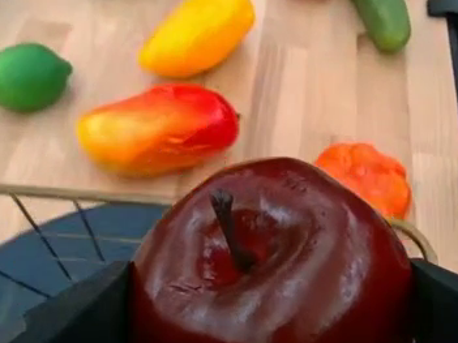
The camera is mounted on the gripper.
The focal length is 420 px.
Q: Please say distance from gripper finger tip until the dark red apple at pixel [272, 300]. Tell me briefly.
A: Looks like 2.9 cm.
